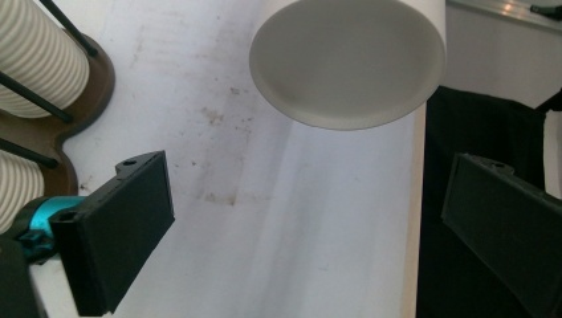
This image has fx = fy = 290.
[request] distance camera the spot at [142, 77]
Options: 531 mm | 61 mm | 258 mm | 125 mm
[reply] 258 mm
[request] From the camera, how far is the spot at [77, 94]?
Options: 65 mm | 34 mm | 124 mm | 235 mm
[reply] 235 mm
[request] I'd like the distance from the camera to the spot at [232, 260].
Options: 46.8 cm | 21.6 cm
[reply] 21.6 cm
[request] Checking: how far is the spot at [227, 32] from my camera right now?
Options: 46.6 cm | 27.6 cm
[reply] 27.6 cm
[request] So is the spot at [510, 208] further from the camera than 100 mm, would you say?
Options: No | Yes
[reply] No
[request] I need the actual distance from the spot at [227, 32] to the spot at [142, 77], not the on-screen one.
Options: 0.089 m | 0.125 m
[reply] 0.089 m
